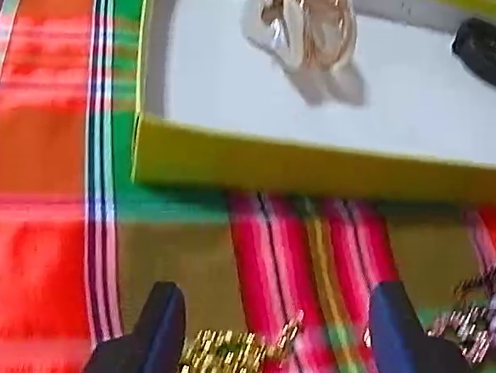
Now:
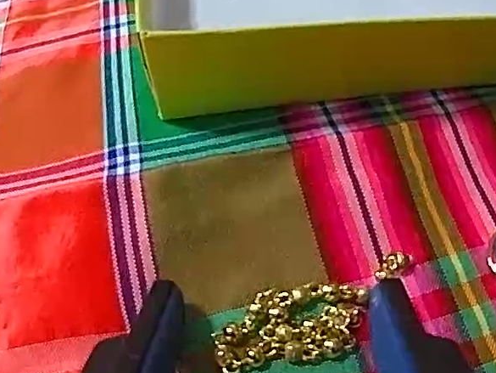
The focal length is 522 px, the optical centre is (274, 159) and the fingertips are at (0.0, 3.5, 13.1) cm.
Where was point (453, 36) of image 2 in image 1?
[369, 165]
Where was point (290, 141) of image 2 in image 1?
[231, 220]
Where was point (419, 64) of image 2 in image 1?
[338, 178]
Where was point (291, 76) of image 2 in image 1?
[239, 169]
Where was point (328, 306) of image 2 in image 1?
[245, 347]
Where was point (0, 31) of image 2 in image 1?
out of view
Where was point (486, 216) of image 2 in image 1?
[368, 301]
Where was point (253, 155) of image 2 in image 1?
[202, 226]
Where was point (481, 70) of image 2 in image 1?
[386, 190]
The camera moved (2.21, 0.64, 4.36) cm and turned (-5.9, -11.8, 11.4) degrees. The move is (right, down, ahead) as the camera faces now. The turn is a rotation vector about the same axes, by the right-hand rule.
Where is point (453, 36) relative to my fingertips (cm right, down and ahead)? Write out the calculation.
In image 1: (369, 165)
Lens distortion: too large to triangulate
Depth by eye ≈ 14.1 cm
Right of the camera ≈ 5.1 cm
Down from the camera ≈ -3.5 cm
From the fingertips = (right, down, depth) − fingertips = (5.1, -3.5, 14.1) − (0.0, 3.5, 13.1) = (5.1, -7.0, 1.0) cm
Would the fingertips close on that exact spot? no
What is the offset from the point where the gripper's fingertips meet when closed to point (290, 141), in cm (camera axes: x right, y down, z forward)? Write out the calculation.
In image 1: (231, 220)
Lens distortion: small
Corrected for the turn = (231, 220) rotated by (5.9, 11.8, -11.4) degrees = (346, 163)
Shift in x = 346 − 290 = 56 px
Pixels from centre = 346 − 274 = 72 px
Depth = (focal length × move right − pixels from centre × move ahead) / shift = (522 × 2.21 − 72 × 4.36) / 56 = (1153.62 − 313.92) / 56 = 839.7 / 56 = 15.0 cm
Right of the camera = (x − centre x) × depth / focal length = (290 − 274) × 15.0 / 522 = 0.5 cm
Down from the camera = (y − centre y) × depth / focal length = (141 − 159) × 15.0 / 522 = -0.5 cm
From the fingertips = (right, down, depth) − fingertips = (0.5, -0.5, 15.0) − (0.0, 3.5, 13.1) = (0.5, -4.0, 1.9) cm
Would the fingertips close on that exact spot? no
